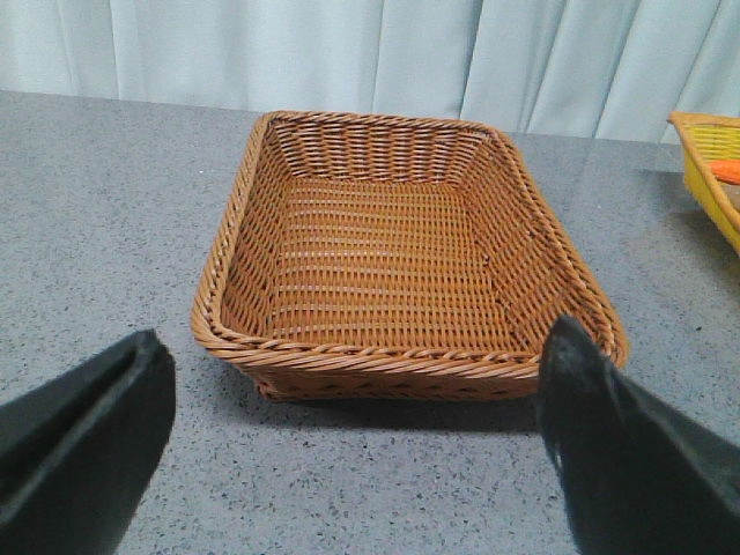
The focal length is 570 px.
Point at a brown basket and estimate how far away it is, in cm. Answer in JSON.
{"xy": [393, 256], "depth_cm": 46.1}
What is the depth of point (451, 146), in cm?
56.6
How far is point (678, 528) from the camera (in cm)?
6.9
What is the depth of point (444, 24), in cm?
67.2
